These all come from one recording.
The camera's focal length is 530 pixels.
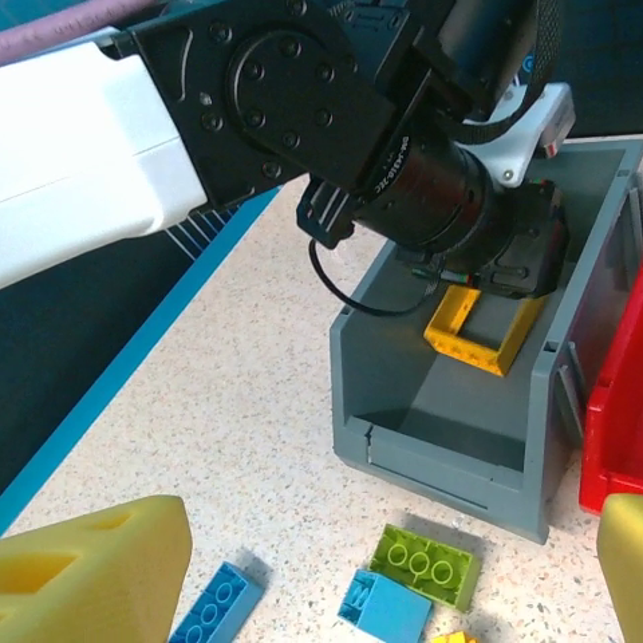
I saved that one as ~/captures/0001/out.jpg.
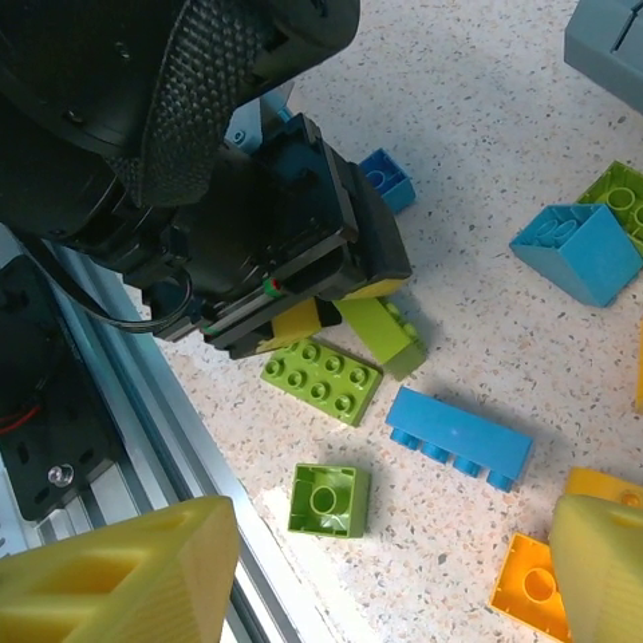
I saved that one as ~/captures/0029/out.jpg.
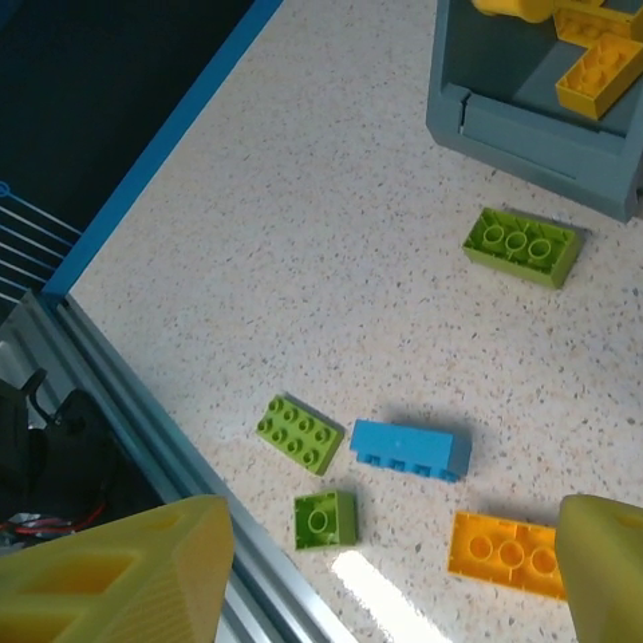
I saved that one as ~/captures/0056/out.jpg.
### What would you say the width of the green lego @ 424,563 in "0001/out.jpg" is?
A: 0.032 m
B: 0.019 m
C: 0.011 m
A: 0.032 m

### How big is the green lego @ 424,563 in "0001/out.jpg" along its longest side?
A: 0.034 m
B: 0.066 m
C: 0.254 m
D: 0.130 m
B: 0.066 m

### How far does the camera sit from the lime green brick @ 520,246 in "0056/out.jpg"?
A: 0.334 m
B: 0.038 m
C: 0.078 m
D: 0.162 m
A: 0.334 m

